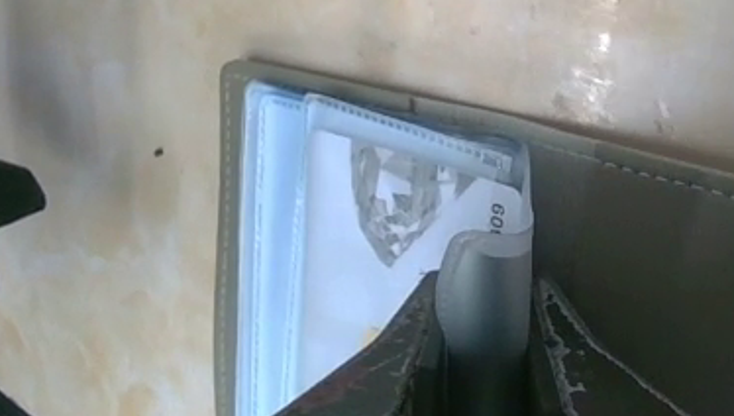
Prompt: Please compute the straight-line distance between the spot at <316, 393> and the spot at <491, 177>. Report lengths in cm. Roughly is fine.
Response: roughly 7 cm

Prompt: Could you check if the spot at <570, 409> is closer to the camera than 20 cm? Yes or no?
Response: yes

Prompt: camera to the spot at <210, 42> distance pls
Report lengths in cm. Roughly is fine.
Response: roughly 21 cm

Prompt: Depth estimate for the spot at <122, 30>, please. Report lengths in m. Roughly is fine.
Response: roughly 0.24 m

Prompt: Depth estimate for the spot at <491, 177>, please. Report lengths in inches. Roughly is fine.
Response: roughly 6 in

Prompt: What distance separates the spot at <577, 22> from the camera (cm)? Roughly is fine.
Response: roughly 14 cm

